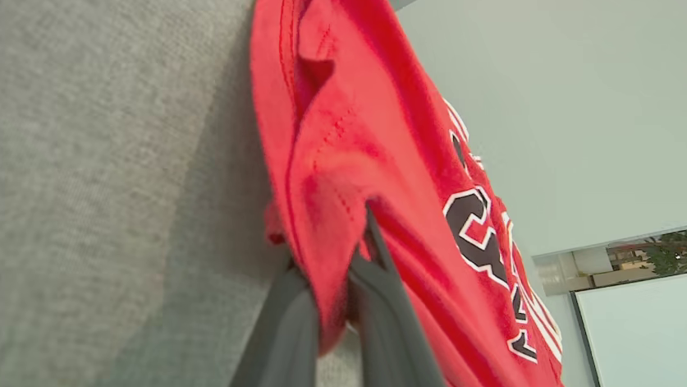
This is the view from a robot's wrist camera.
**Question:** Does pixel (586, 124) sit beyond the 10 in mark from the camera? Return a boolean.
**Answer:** True

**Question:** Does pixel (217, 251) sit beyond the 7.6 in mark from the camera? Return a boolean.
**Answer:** False

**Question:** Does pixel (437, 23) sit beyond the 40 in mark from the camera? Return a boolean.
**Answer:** False

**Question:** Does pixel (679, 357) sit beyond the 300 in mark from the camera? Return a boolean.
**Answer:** False

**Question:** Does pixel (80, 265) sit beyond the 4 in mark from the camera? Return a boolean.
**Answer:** False

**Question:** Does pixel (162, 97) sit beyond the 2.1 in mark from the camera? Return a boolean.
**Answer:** True

